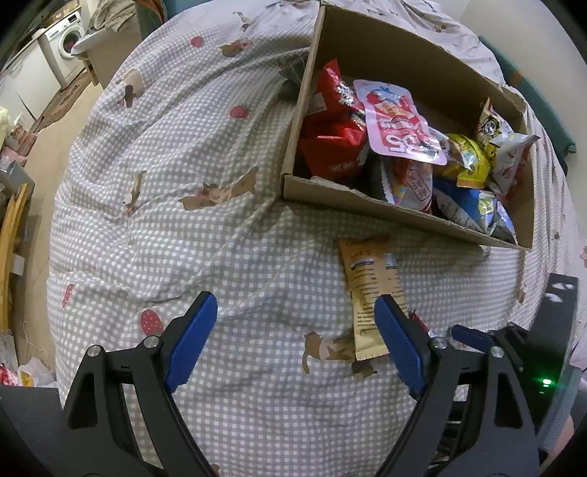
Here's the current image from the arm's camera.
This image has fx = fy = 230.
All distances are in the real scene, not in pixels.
Operator: Give an estimate of the distance between the point at column 382, row 104 and the point at column 451, row 73. Roughly is fine.
Robot: 125 mm
Operator: Are the camera and the checked bedcover at column 205, row 235 less than 100 mm apart? Return a boolean.
Robot: false
Operator: What's the range from the camera to the point at column 222, row 85? Roughly is fine.
Robot: 239 mm
Operator: Where along the depth axis is the point at column 267, row 191, counting from the camera? Roughly is fine.
Robot: 195 mm
